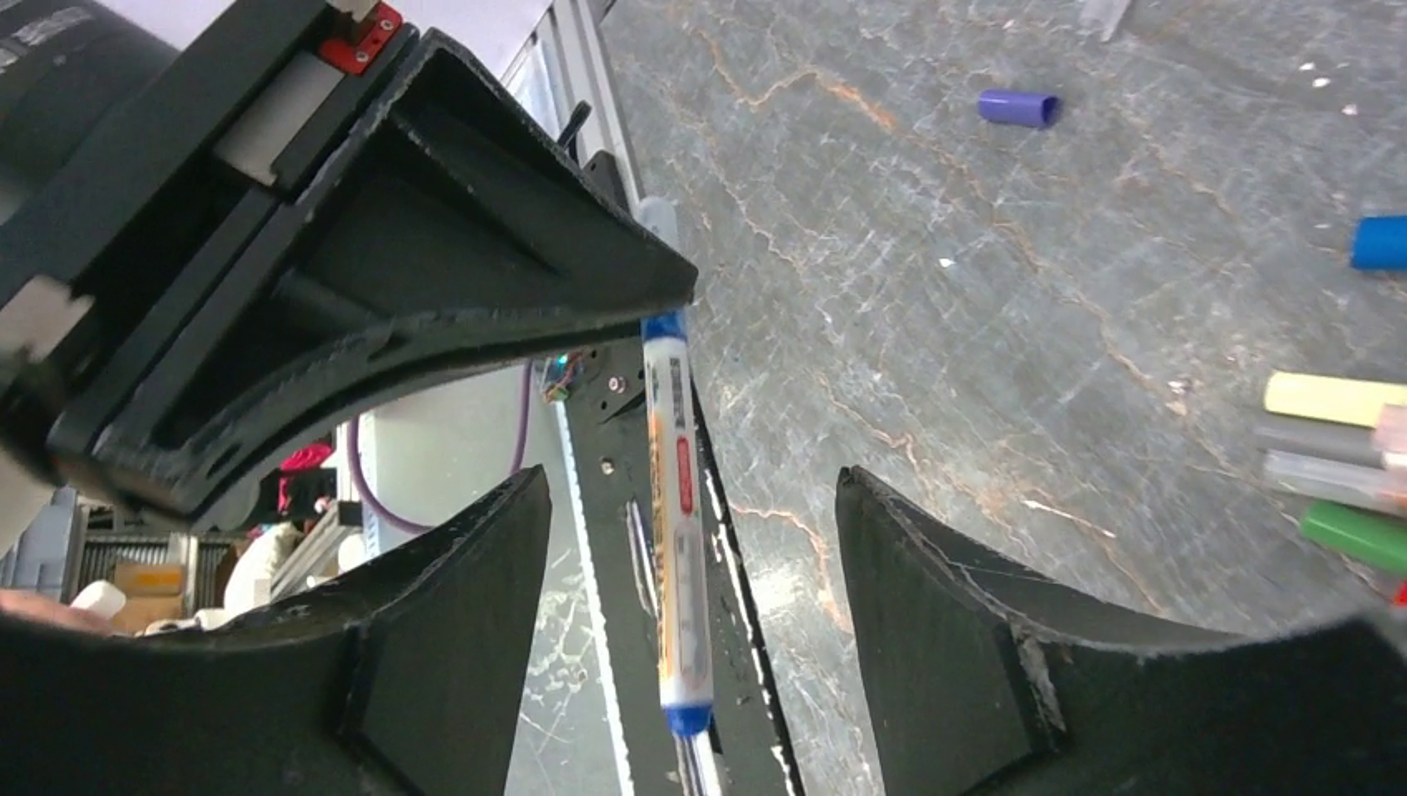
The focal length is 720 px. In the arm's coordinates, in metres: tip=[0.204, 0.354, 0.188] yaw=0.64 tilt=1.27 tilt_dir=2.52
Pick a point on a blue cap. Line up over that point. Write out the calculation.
Blue cap: at (1379, 239)
Going straight down, the gripper lands at: (1028, 527)
Error right in the picture ≈ 0.113 m
Error up in the picture ≈ 0.073 m
Picture right, in the arm's axes = (cos(yaw), sin(yaw)) = (cos(0.64), sin(0.64)) = (0.802, 0.597)
Picture up, in the arm's axes = (-sin(yaw), cos(yaw)) = (-0.597, 0.802)
Move = error right × picture right + error up × picture up = 0.113 × (0.802, 0.597) + 0.073 × (-0.597, 0.802) = (0.047, 0.126) m
New position = tip + move = (0.204, 0.354) + (0.047, 0.126) = (0.251, 0.480) m
Length of the move = √(0.047² + 0.126²) = 0.134 m
Lined up to begin with (within 0.02 m)? 0.134 ≥ 0.02, so no
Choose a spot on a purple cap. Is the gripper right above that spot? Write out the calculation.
Purple cap: at (1009, 106)
Going straight down, the gripper lands at: (1028, 527)
Error right in the picture ≈ 0.017 m (measured parallel to the ground, though from here the point appears left of the landing spot)
Error up in the picture ≈ 0.170 m
Picture right, in the arm's axes = (cos(yaw), sin(yaw)) = (cos(0.64), sin(0.64)) = (0.802, 0.597)
Picture up, in the arm's axes = (-sin(yaw), cos(yaw)) = (-0.597, 0.802)
Move = error right × picture right + error up × picture up = 0.017 × (0.802, 0.597) + 0.170 × (-0.597, 0.802) = (-0.088, 0.146) m
New position = tip + move = (0.204, 0.354) + (-0.088, 0.146) = (0.116, 0.500) m
Length of the move = √((-0.088)² + 0.146²) = 0.170 m
Lined up (within 0.02 m)? 0.170 ≥ 0.02, so no
